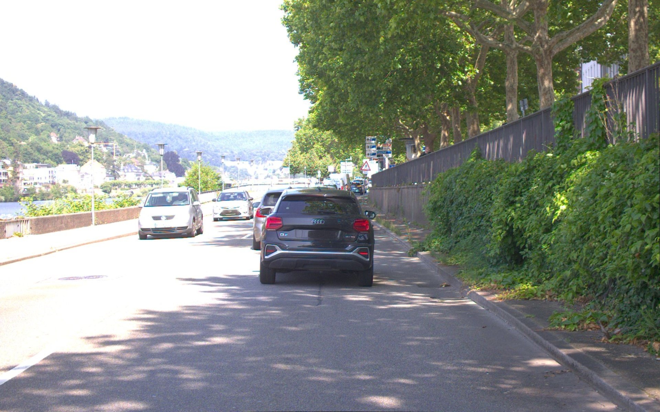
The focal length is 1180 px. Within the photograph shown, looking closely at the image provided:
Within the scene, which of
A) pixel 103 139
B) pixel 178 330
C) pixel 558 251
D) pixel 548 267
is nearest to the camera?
pixel 178 330

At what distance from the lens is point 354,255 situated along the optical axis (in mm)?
17656

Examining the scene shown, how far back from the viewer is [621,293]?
471 inches

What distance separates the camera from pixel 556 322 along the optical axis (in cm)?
1210

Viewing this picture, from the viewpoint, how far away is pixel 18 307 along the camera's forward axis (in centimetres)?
1563

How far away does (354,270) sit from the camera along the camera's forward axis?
17715 mm

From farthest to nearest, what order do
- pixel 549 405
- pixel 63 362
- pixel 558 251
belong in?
1. pixel 558 251
2. pixel 63 362
3. pixel 549 405

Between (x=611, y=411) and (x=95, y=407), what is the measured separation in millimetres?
3589

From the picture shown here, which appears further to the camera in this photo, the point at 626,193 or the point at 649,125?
the point at 649,125

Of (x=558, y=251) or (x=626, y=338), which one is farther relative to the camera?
(x=558, y=251)

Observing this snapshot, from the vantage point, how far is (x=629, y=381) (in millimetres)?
8622

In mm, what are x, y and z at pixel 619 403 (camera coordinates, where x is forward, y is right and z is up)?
(8212, 2033, -1396)

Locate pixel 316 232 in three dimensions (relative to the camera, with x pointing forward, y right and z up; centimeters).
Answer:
(1772, -17, -46)

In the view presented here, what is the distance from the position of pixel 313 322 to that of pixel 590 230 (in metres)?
3.30

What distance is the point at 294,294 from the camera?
1695 centimetres

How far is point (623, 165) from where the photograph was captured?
12.0 meters

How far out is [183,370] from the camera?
32.7ft

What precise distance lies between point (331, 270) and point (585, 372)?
871cm

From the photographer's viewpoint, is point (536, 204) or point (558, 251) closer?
point (558, 251)

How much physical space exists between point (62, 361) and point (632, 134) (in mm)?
6864

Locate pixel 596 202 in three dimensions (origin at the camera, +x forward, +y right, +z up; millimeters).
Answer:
(12299, 2808, -7)

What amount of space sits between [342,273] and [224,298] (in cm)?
237

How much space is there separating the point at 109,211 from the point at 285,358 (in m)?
42.2
